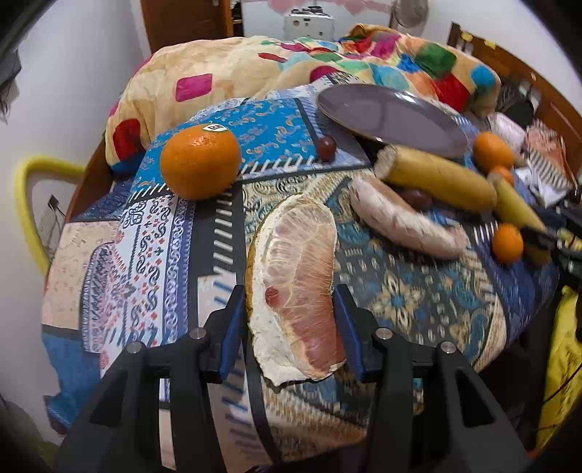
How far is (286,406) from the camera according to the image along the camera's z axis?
8.9cm

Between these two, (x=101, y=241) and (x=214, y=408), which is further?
(x=101, y=241)

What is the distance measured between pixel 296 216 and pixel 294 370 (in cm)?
8.1

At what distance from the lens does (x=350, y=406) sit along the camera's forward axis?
87 mm

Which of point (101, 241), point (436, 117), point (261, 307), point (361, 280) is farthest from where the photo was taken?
point (101, 241)

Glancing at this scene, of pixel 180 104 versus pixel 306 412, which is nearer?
pixel 306 412

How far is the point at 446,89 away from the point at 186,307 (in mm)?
795

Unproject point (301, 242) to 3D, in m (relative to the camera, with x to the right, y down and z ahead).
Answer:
(0.005, 0.004, 0.119)

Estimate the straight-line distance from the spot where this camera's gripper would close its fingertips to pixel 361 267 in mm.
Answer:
47

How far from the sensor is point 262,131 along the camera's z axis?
0.222 meters

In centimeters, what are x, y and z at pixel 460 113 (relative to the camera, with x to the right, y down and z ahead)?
(51.1, -36.7, 45.4)

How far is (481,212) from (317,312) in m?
0.170

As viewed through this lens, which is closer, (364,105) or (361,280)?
(361,280)

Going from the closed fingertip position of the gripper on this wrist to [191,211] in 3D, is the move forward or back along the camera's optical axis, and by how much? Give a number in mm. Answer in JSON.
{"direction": "forward", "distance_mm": 35}

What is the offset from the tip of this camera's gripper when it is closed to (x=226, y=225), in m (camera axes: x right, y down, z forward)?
(-0.046, -0.041, 0.025)

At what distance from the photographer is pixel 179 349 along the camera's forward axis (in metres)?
0.064

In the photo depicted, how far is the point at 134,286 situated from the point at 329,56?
741 millimetres

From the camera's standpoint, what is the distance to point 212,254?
143mm

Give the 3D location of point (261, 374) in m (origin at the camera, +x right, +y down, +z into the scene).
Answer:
(-0.016, 0.073, 0.100)

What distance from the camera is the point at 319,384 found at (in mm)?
95

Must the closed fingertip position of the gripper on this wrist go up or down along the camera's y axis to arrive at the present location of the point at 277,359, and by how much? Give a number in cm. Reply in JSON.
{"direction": "down", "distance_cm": 2.1}

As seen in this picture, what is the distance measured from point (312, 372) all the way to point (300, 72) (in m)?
0.494

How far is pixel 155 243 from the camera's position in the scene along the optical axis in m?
0.147

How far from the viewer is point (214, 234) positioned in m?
0.152

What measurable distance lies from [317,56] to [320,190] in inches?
25.02

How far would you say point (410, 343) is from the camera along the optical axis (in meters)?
0.067

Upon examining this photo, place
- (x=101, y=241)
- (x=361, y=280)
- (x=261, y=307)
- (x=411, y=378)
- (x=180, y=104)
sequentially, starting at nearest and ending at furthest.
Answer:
(x=411, y=378) → (x=261, y=307) → (x=361, y=280) → (x=101, y=241) → (x=180, y=104)
